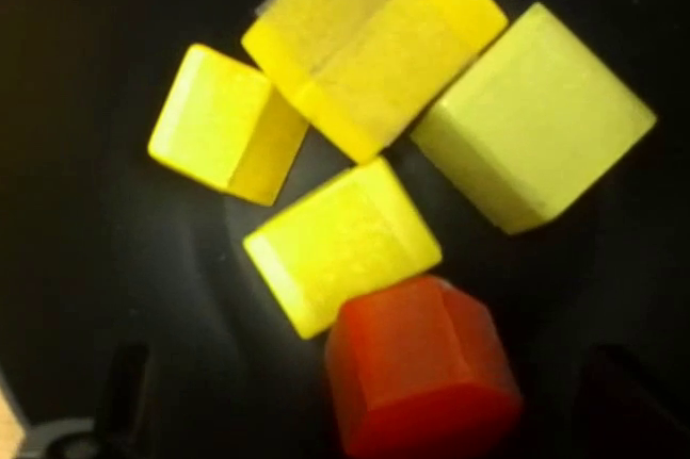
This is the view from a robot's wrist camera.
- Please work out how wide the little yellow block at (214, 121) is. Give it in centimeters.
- I'd estimate 3.4cm.
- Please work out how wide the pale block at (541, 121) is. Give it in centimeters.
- I'd estimate 3.8cm.
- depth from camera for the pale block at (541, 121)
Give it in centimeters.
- About 15.7cm.
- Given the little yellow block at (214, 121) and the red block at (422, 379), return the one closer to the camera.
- The red block is nearer.
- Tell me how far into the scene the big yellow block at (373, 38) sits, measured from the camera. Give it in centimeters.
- It's 15.7cm away.
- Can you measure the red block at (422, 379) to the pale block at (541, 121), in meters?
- Roughly 0.058m.
